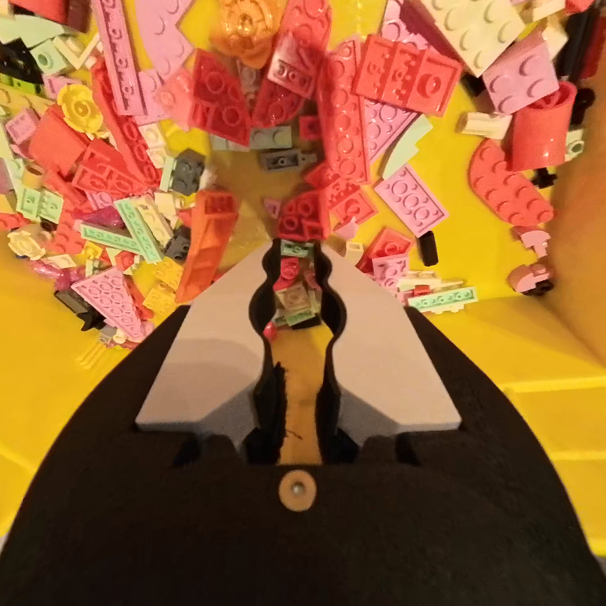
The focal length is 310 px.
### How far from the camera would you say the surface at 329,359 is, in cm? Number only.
8.0

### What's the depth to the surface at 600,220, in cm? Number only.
11.3

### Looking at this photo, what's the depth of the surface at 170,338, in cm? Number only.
8.5

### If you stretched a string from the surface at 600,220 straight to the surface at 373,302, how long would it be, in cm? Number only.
9.3

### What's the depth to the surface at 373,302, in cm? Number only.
9.8

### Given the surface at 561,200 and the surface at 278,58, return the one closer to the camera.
surface at 278,58

